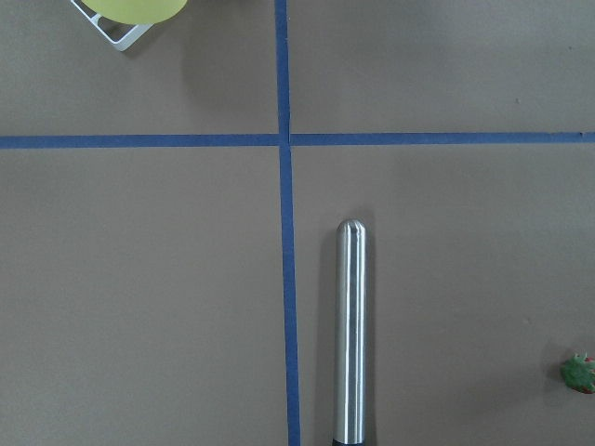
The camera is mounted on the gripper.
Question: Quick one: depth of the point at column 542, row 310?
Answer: approximately 0.374 m

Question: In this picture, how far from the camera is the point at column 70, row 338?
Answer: approximately 0.333 m

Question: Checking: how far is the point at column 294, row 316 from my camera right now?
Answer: approximately 0.351 m

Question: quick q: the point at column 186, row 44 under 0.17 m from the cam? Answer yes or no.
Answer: no

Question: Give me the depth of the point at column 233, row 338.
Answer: approximately 0.346 m

